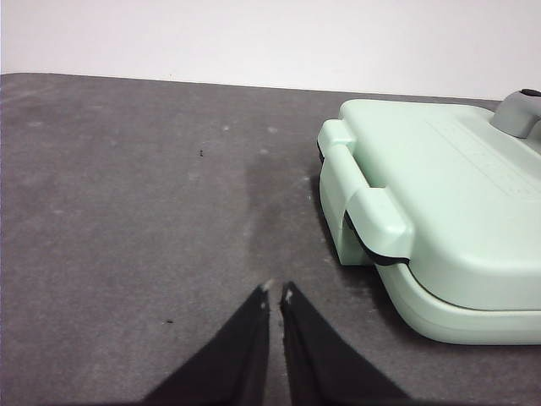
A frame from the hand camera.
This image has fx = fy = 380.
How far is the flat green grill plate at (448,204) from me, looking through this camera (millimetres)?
It's roughly 238 mm from the lens.
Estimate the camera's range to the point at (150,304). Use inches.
Looks like 10.2 in.
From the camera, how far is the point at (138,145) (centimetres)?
45.4 cm, roughly.
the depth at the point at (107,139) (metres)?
That's 0.460 m.
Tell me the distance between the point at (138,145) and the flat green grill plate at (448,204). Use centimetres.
My estimate is 35.2 cm.
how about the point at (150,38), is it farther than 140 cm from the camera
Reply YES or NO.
NO
